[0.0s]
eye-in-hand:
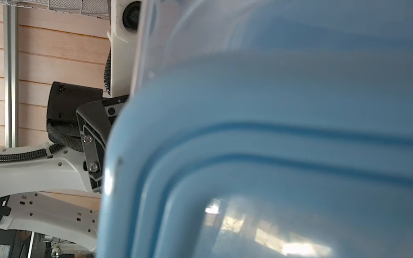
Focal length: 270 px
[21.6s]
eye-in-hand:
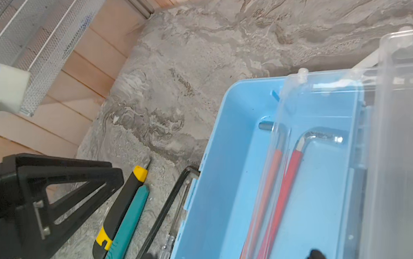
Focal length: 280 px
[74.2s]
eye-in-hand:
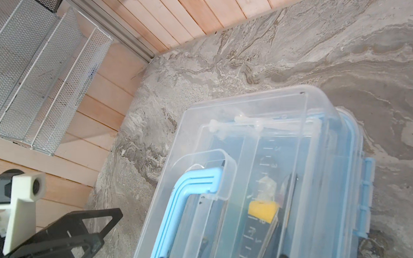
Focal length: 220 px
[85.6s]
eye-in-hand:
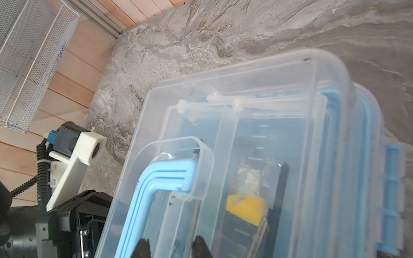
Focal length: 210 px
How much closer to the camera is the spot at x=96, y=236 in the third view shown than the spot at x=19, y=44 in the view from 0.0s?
32.3 centimetres.

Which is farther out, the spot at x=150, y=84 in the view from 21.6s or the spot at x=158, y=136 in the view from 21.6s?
The spot at x=150, y=84 in the view from 21.6s.

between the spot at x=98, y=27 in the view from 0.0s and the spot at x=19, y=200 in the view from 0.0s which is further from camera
The spot at x=98, y=27 in the view from 0.0s.

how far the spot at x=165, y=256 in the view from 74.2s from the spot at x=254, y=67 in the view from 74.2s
30.6 centimetres.

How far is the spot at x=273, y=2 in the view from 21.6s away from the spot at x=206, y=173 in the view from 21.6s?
31.9 centimetres.

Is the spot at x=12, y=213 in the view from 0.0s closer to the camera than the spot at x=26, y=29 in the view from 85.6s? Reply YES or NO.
YES.

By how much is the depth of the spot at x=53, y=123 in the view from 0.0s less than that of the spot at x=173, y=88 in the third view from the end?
29.0 centimetres.

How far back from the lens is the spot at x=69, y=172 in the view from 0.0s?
31.0 centimetres.

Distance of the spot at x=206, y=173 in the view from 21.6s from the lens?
30.7 centimetres.

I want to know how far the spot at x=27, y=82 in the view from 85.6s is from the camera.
46.0 centimetres.

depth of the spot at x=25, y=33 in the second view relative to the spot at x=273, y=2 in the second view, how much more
15.1 centimetres.

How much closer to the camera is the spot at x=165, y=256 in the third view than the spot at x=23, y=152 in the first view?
15.0 centimetres.

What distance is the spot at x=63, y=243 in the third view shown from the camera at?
24.5 centimetres.

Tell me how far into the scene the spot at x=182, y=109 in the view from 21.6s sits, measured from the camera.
49.6 centimetres.

